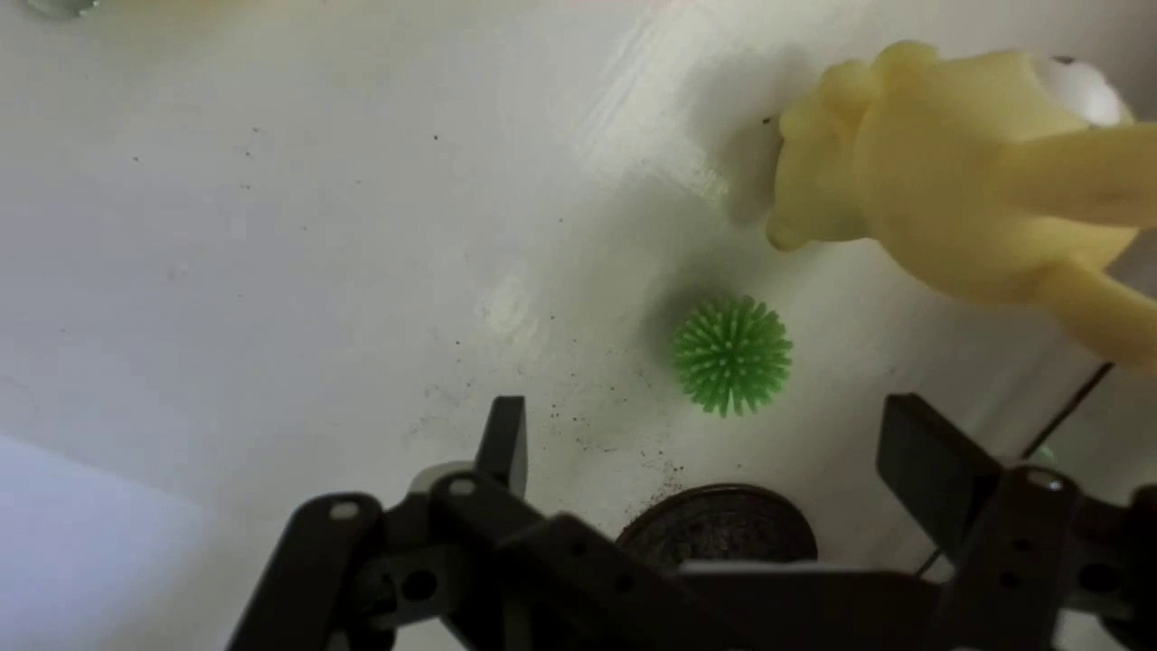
Q: How wide do my fingers need to spread to hold the small green spiky ball at (732, 355), in centimeters?
A: 3.8 centimeters
Q: Of the two, the small green spiky ball at (732, 355) and the tan bunny at (975, 171), which is closest to the camera?
A: the tan bunny
